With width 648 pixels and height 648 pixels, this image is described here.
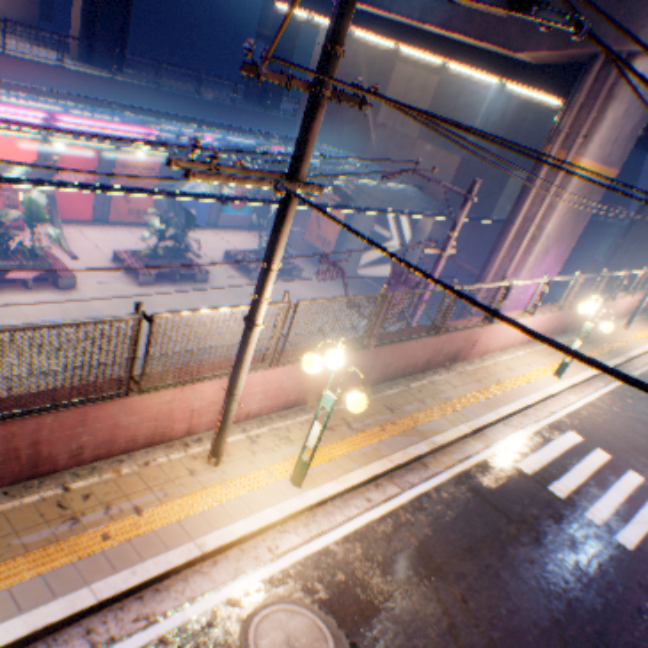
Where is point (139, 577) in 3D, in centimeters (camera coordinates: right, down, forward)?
(-210, 289, 600)

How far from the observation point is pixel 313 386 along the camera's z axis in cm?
1032

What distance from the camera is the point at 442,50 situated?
21838mm

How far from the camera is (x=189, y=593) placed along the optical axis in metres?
6.24

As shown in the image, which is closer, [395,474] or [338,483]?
[338,483]

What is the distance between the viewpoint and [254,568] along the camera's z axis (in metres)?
6.90

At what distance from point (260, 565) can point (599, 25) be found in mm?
17093

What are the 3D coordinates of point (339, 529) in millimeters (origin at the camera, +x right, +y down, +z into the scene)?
(233, 3093, 8075)

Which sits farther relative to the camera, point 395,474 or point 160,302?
point 160,302

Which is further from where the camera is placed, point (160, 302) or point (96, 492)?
point (160, 302)

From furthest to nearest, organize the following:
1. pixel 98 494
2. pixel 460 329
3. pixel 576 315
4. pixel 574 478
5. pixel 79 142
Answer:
pixel 576 315, pixel 79 142, pixel 460 329, pixel 574 478, pixel 98 494

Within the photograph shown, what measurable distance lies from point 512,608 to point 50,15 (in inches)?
2328

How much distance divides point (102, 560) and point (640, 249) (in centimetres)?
3056

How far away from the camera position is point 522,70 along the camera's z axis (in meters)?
20.0

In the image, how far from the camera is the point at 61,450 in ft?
22.5

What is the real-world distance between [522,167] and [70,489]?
3516 centimetres

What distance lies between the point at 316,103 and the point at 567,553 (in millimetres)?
8089

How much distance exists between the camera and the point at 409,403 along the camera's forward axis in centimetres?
1190

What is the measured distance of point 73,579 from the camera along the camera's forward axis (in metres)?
5.72

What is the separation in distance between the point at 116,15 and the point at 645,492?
125 ft

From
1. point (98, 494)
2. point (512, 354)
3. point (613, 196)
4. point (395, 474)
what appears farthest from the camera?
point (613, 196)

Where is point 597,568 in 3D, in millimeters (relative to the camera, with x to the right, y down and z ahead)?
(4637, 4193, 9234)

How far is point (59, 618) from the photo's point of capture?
5.28 meters
